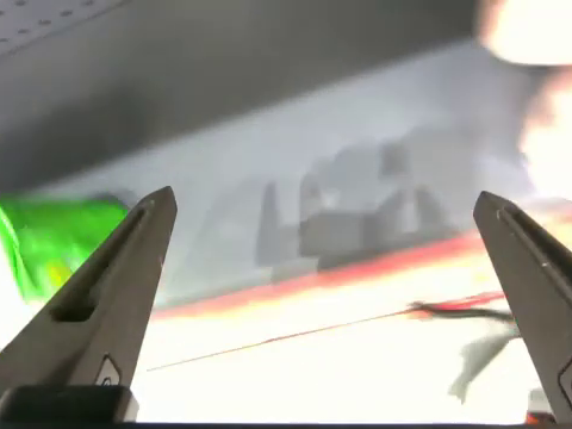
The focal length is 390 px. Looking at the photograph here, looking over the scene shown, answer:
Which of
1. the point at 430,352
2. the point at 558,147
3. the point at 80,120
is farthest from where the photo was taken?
the point at 80,120

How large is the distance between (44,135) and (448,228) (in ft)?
1.146

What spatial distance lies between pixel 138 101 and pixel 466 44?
0.882ft

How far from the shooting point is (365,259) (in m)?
0.259

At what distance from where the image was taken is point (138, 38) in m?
0.359

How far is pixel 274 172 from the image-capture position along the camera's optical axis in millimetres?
295

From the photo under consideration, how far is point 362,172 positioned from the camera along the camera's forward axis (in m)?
0.278

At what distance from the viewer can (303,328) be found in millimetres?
280

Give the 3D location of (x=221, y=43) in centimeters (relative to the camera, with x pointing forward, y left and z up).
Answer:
(33.7, 5.5, 14.6)

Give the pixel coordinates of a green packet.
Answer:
(37,232)

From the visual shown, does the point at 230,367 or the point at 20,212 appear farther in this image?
the point at 230,367

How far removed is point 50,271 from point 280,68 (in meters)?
0.218

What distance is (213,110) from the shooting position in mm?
324

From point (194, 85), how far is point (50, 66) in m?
0.151

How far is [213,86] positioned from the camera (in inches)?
12.96

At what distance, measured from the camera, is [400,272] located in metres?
0.251

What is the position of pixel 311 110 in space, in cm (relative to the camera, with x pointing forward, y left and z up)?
(30.2, -2.0, 8.0)

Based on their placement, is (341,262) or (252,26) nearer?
(341,262)
